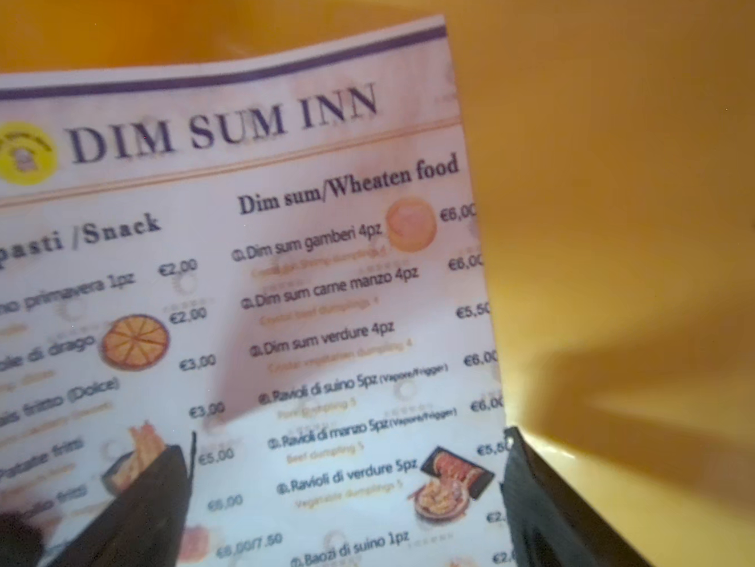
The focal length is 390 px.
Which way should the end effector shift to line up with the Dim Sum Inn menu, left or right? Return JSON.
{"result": "left"}
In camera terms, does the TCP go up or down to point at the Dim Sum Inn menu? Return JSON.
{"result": "up"}
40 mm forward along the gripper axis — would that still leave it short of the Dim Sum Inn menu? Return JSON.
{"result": false}
